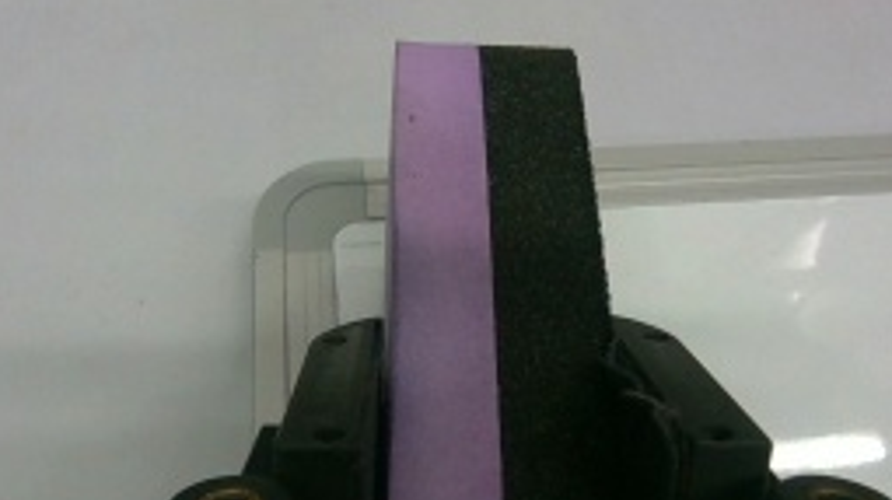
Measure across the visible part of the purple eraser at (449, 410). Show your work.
True span ≈ 1.1 cm
Opposite edges: (390, 410), (498, 410)
Span in the image = 498 - 390 = 108 px
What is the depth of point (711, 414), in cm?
7.2
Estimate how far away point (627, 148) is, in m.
0.184
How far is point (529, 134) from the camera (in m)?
0.097
